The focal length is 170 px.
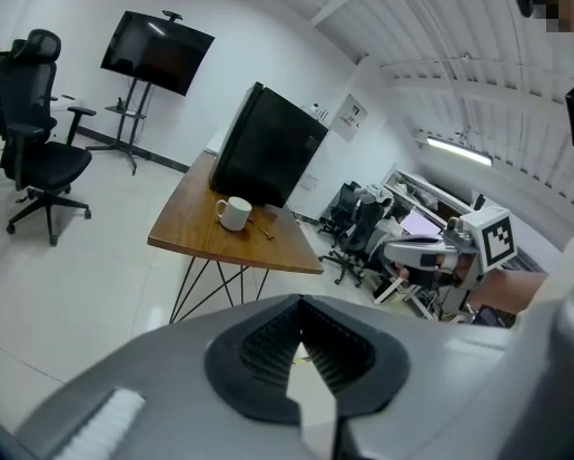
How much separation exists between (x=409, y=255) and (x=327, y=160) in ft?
8.416

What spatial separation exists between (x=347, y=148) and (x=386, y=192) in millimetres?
1273

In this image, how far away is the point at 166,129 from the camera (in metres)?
1.725

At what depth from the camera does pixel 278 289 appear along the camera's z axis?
146.2 centimetres

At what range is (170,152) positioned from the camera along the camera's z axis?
1.921 metres

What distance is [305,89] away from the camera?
1.842 m

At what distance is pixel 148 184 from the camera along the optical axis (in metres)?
1.553

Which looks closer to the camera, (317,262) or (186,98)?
(317,262)

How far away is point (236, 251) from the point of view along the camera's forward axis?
0.499 m

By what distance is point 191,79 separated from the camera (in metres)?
1.232

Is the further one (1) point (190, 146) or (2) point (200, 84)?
(1) point (190, 146)

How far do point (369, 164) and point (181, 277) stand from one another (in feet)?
10.670

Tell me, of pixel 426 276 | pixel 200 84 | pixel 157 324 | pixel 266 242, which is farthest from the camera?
pixel 200 84

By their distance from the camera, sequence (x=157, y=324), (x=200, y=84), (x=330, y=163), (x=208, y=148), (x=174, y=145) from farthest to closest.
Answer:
(x=330, y=163), (x=174, y=145), (x=200, y=84), (x=208, y=148), (x=157, y=324)

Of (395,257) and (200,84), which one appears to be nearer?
(395,257)

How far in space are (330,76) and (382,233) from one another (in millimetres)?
2239

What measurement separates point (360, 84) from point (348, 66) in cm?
32.6

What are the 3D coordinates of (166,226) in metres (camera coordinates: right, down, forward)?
(-0.332, -0.004, 0.411)

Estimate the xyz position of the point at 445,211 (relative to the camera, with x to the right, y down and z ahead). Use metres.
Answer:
(4.267, -0.431, 3.469)

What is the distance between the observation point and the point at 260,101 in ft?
1.780

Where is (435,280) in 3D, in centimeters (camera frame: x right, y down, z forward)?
(22.1, 8.0, 19.8)

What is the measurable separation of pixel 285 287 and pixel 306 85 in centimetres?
252.3

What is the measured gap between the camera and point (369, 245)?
5.801 feet
